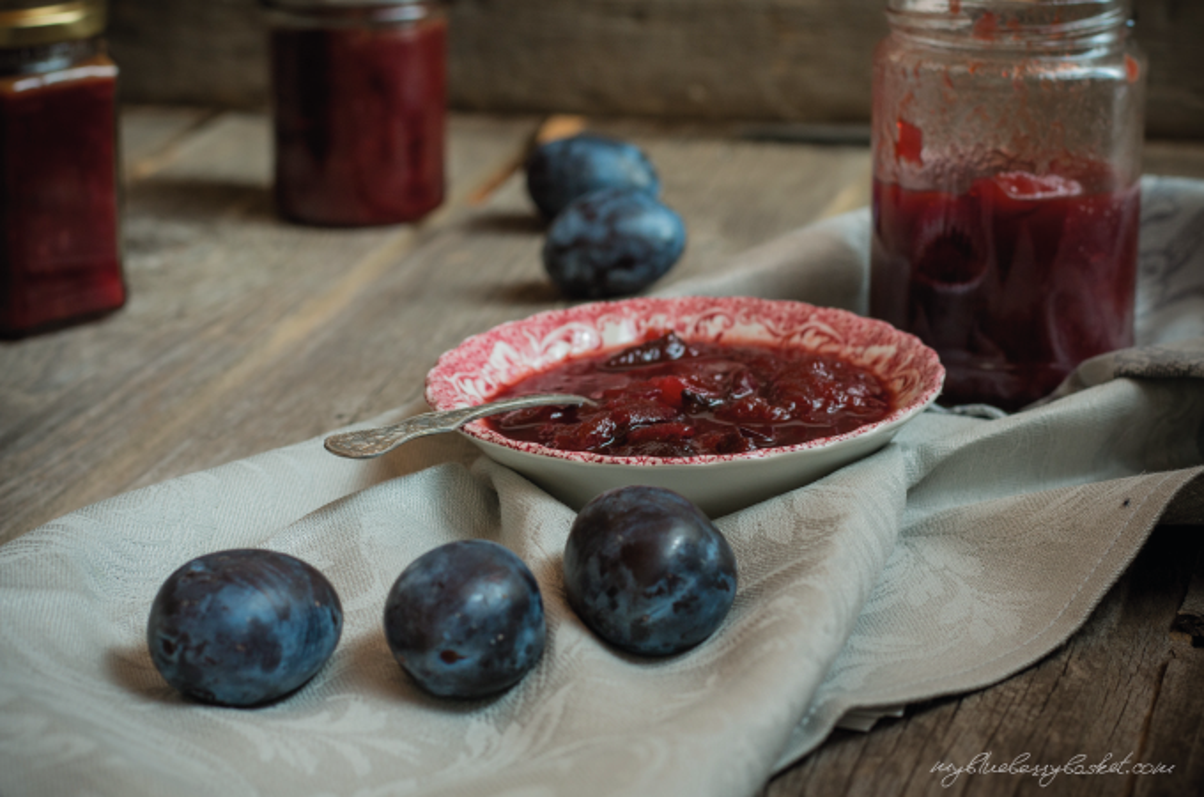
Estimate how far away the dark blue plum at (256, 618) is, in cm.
71.9
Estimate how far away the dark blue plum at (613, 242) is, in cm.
99.3
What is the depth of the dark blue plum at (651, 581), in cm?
73.3
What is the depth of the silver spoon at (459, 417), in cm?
78.5
